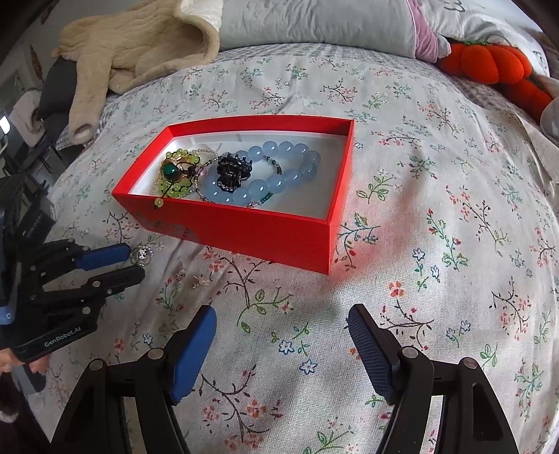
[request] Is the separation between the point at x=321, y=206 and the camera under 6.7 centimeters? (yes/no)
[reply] no
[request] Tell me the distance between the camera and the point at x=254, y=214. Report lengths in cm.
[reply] About 11 centimeters from the camera.
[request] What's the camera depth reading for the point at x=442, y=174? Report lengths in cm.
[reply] Around 17 centimeters.
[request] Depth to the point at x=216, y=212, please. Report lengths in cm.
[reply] 12 centimeters, roughly.
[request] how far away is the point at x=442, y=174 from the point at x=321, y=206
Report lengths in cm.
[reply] They're about 15 centimeters apart.
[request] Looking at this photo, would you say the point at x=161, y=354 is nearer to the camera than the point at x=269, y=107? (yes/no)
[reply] yes
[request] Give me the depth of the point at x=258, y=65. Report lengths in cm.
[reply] Maybe 34 centimeters.
